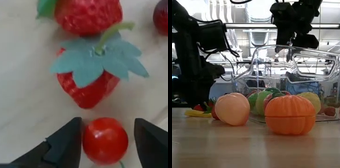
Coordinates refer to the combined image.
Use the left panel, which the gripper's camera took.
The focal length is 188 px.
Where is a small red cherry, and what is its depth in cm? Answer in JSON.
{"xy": [104, 140], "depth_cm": 9.1}
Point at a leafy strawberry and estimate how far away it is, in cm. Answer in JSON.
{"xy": [89, 74], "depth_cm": 7.5}
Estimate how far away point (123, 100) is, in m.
0.113
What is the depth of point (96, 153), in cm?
9.2
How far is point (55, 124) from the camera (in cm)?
10.7
